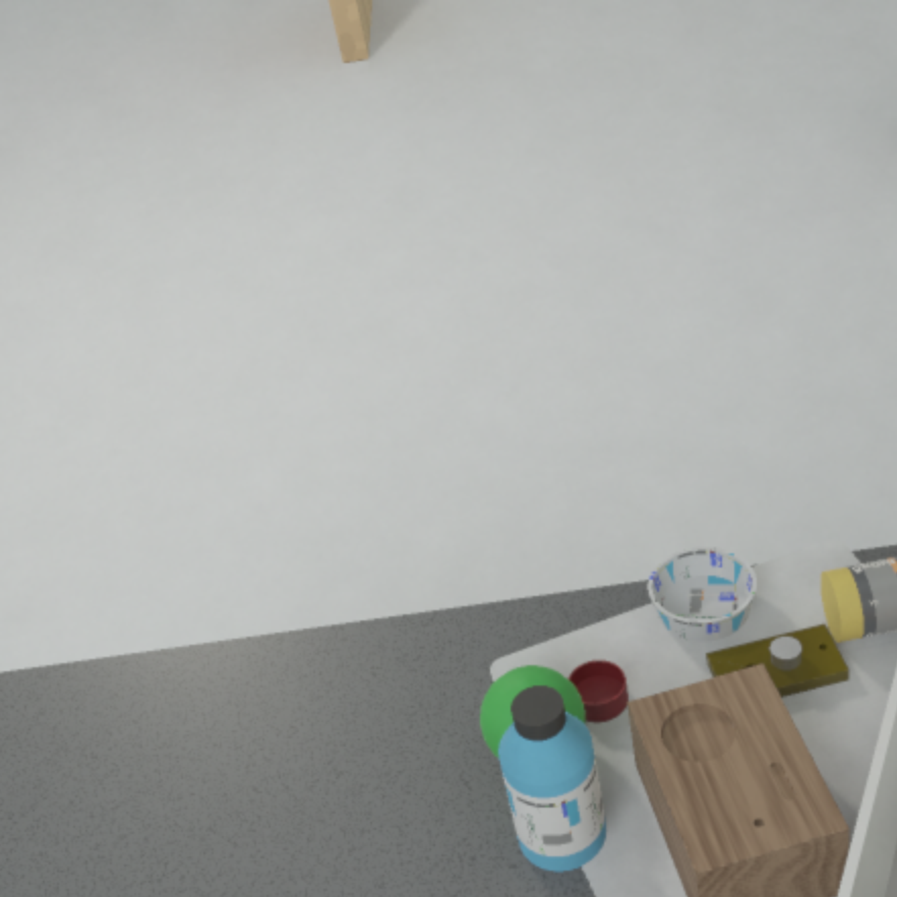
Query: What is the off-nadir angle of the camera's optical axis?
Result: 53 deg.
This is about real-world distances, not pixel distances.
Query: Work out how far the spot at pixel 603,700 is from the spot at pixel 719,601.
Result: 12 cm.
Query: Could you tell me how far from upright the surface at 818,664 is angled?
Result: 90 deg.
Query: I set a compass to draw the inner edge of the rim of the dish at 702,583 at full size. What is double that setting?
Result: 7 cm.
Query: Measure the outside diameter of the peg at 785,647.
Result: 2 cm.
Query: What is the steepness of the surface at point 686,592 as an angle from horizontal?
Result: 1 deg.
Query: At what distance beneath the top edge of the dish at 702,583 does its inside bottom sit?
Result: 2 cm.
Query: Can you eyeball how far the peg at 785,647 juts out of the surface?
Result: 1 cm.
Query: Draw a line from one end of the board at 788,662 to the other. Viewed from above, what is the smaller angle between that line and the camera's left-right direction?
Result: 9 deg.
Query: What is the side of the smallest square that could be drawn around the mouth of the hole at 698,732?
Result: 4 cm.
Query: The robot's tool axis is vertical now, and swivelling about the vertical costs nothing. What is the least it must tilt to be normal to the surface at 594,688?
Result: 1 deg.
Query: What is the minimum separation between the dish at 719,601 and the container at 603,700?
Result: 5 cm.
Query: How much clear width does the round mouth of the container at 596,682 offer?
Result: 4 cm.
